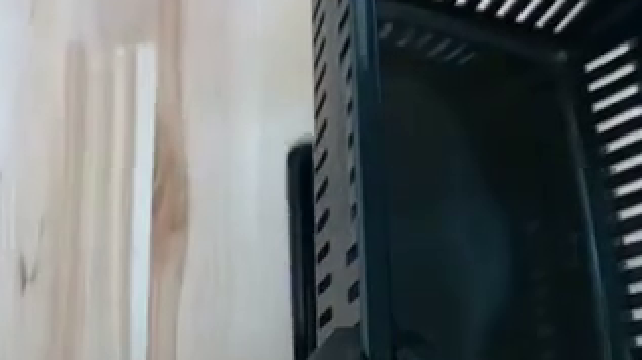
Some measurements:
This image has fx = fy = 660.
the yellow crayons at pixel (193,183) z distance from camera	Not in view
